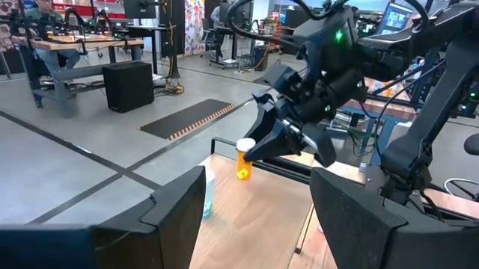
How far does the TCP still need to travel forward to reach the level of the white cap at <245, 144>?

0.242 meters

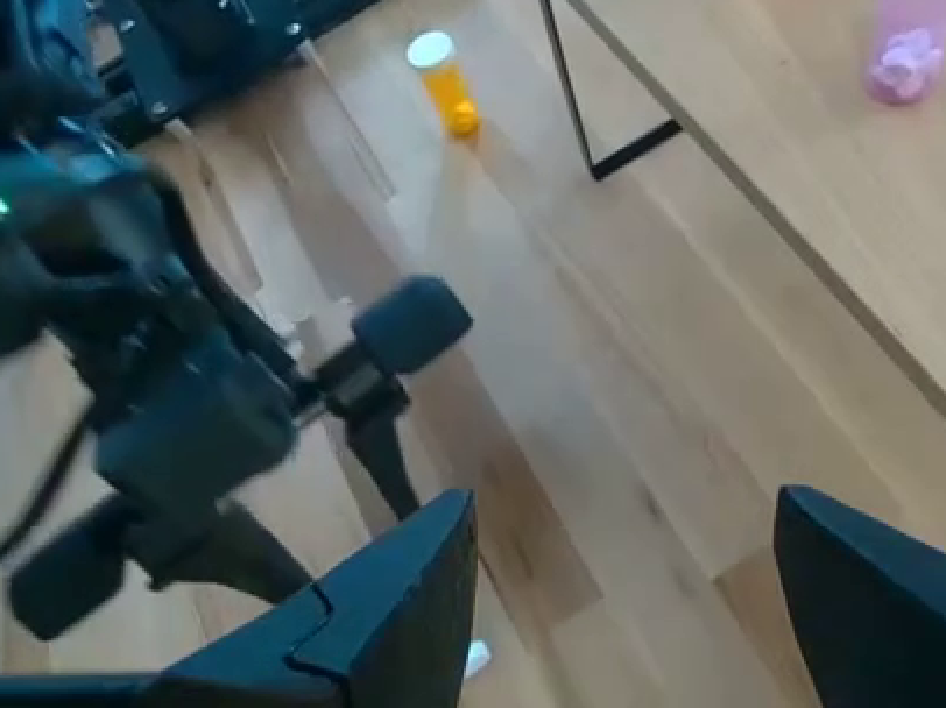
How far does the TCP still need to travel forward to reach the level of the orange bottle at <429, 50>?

0.372 meters

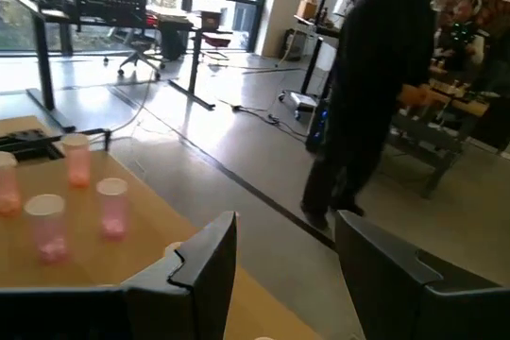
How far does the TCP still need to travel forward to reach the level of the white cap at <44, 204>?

0.131 meters

